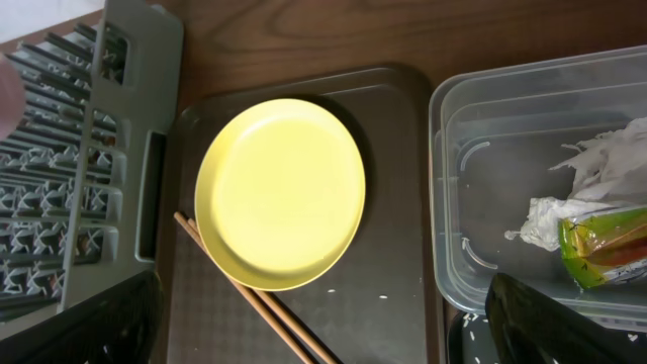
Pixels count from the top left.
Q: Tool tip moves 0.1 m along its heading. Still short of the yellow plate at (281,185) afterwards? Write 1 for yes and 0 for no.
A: 1
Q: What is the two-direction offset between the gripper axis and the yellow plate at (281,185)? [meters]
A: Shift 0.041 m left and 0.072 m down.
